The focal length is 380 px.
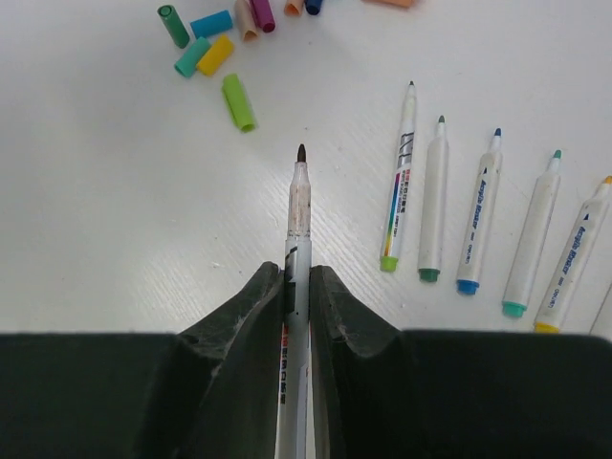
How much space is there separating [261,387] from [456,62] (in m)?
0.270

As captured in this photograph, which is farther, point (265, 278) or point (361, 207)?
point (361, 207)

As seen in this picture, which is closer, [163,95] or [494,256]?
[494,256]

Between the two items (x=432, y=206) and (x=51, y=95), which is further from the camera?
(x=51, y=95)

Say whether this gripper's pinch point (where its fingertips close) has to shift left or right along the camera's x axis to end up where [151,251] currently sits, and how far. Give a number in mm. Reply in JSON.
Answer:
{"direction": "left", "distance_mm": 99}

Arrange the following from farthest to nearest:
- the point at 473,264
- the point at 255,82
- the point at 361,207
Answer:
the point at 255,82
the point at 361,207
the point at 473,264

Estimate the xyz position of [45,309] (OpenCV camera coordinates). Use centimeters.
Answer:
(-17.0, 5.4, 24.5)

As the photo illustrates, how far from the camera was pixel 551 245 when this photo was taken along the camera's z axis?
231 millimetres

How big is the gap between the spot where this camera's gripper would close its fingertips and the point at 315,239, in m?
0.095

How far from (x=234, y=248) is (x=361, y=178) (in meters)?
0.096

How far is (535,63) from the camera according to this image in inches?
10.28

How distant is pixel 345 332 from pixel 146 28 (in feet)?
0.996

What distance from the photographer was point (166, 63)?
280 millimetres

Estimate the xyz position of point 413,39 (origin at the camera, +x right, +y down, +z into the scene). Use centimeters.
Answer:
(8.0, -13.6, 27.2)

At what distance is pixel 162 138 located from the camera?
26.7cm

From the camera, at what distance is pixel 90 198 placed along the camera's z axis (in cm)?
26.0

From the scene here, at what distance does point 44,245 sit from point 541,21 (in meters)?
0.385

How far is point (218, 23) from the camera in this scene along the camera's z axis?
10.92 inches

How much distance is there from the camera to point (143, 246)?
0.250 metres

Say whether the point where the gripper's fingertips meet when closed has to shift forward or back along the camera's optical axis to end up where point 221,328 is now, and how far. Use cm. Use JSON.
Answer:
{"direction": "back", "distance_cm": 6.8}

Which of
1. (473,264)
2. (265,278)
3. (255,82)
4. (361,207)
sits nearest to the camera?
(265,278)

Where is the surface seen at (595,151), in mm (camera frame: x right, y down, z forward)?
(192, -49, 244)

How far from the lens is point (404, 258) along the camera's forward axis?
0.778ft

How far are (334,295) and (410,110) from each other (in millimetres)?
193

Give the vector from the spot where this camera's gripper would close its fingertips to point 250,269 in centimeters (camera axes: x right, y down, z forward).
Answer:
(-3.2, 0.8, 9.0)

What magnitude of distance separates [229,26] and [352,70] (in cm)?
9.9

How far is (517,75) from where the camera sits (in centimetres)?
26.0
